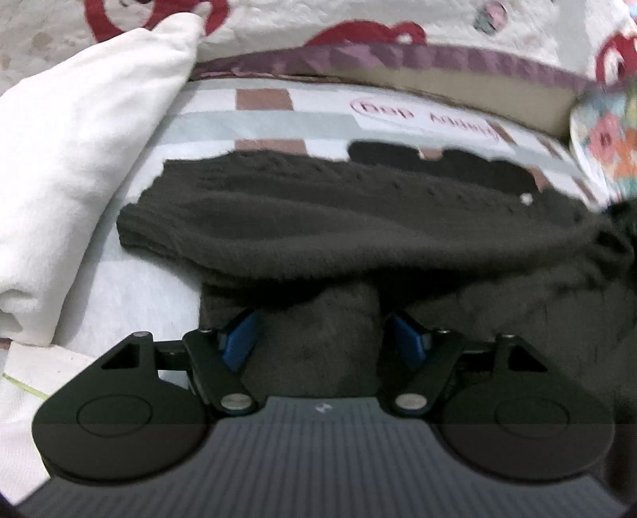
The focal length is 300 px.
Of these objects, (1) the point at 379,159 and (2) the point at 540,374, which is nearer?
(2) the point at 540,374

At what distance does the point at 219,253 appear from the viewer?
14.1 cm

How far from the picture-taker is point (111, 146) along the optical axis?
0.18 metres

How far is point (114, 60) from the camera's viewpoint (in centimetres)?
21.2

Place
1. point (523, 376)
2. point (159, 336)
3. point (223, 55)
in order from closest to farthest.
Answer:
point (523, 376)
point (159, 336)
point (223, 55)

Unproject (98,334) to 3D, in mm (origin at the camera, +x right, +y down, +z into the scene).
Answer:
(-134, 53, 138)

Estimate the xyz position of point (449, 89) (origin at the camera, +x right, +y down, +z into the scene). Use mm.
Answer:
(239, -289, 460)

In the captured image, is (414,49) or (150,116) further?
(414,49)

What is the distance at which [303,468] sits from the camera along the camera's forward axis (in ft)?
0.14

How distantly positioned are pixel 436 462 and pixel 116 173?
24.8 centimetres

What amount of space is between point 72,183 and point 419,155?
0.33 metres

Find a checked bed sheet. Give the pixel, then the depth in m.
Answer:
[262,123], 0.301 m

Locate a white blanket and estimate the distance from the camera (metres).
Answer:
(80, 167), 0.148 metres

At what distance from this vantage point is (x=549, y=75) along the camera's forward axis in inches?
16.24

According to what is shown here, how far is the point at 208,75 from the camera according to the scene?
362mm

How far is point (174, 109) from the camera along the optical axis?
0.30 meters

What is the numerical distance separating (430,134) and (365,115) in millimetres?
92

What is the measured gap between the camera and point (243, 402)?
0.06 m

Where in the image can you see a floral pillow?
(609, 135)

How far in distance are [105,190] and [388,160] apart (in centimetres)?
26.4

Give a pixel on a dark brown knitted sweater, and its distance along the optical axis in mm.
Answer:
(339, 235), 153 mm
